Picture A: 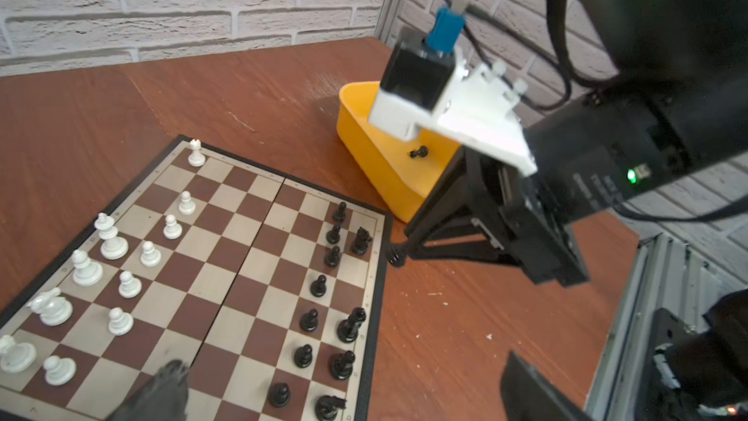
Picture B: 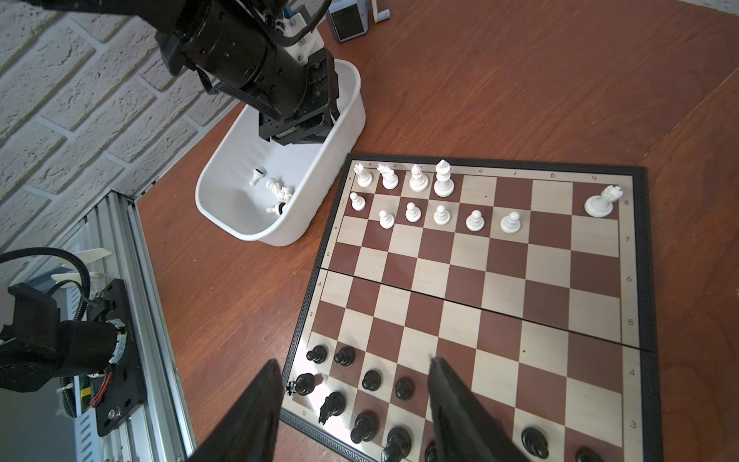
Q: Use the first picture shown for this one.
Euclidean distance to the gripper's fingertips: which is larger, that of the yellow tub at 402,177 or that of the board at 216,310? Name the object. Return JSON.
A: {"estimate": "yellow tub"}
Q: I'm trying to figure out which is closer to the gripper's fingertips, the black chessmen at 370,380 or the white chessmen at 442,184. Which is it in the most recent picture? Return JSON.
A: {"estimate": "black chessmen"}
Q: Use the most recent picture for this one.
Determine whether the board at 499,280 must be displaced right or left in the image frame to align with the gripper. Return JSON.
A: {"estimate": "left"}
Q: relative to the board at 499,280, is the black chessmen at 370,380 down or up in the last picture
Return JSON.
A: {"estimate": "down"}
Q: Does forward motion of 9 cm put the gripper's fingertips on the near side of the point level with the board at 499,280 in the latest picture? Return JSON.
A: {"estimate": true}
